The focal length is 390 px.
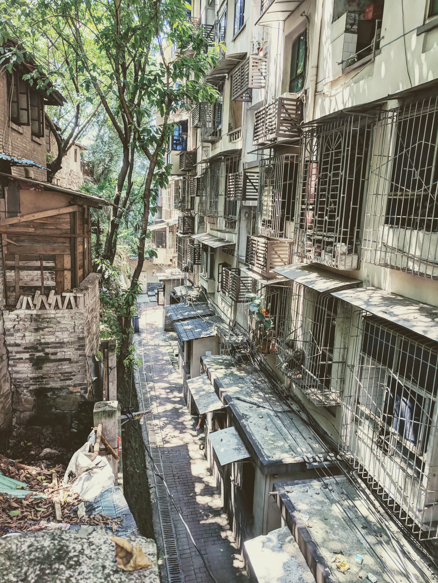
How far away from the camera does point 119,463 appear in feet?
29.9

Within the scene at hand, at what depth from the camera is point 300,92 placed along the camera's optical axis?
9945 mm

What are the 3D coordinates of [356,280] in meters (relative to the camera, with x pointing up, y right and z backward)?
(0.22, 2.72, -7.68)

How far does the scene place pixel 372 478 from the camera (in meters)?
7.13

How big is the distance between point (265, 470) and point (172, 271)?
76.0 feet

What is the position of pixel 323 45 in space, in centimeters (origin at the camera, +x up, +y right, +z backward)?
(551, 234, -870)

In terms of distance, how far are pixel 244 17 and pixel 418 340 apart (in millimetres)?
14129

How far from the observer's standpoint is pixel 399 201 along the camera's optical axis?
6523 millimetres

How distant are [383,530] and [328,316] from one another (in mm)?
4175

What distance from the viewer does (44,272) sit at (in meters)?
8.30

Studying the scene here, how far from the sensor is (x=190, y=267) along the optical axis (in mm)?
22609

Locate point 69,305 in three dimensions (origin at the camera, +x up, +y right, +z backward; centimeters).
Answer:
(-31, -324, -842)

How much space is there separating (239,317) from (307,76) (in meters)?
8.50

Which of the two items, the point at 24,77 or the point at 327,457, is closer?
the point at 327,457

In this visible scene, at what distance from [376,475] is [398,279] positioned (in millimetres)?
3379

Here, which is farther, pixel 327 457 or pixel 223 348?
pixel 223 348

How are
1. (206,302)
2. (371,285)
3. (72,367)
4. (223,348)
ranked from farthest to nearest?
(206,302), (223,348), (72,367), (371,285)

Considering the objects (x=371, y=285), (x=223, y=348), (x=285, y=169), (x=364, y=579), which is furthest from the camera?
(x=223, y=348)

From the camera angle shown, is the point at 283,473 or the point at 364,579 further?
the point at 283,473

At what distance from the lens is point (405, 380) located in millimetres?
6051

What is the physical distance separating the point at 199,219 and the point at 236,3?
1040cm

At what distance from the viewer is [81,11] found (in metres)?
11.3

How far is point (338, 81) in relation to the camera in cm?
830
